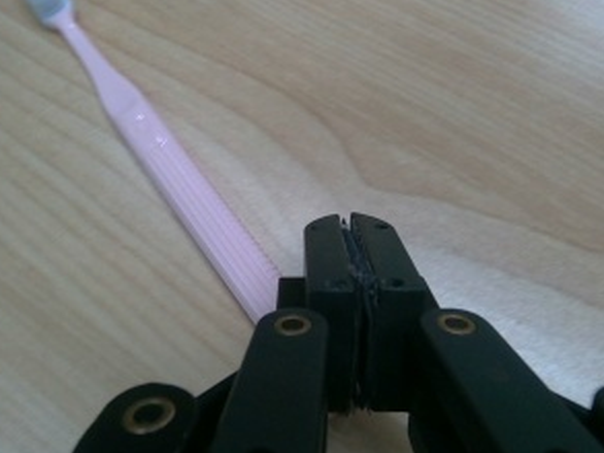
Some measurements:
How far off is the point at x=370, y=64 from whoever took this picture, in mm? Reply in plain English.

I'd estimate 142 mm.

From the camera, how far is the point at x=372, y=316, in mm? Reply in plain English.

77 mm.

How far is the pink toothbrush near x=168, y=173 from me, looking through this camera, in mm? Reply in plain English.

Its depth is about 134 mm.

